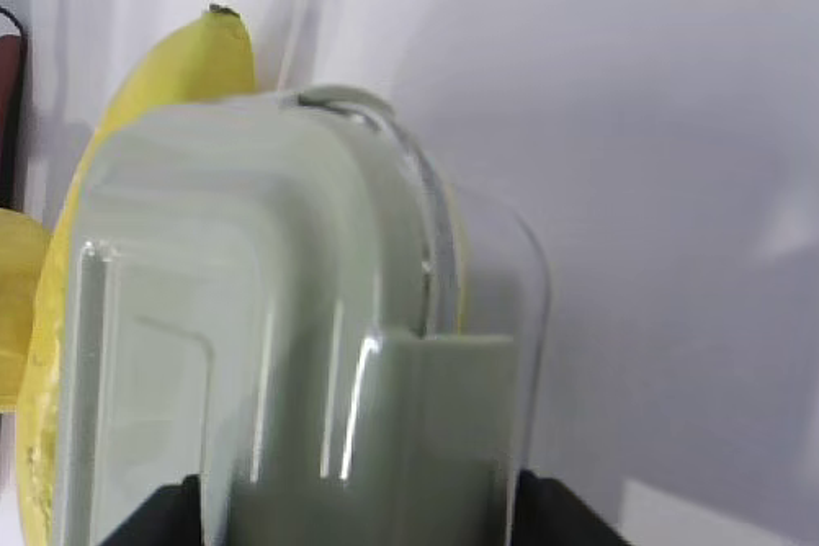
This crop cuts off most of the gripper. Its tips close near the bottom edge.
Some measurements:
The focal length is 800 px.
If you want to line up with the banana at (205, 61), is it a left or a right move? Answer in a sentence. -> With the gripper as reference, the banana at (205, 61) sits to the left.
Determine, in the wrist camera frame, whether the TCP must shift up or down to point straight at the banana at (205, 61). Answer in a sentence. -> Per the wrist feed, pointing the jaws at the banana at (205, 61) needs a move up.
Robot self-check: advance 20 cm in gripper direction; still short of the banana at (205, 61)? -> no
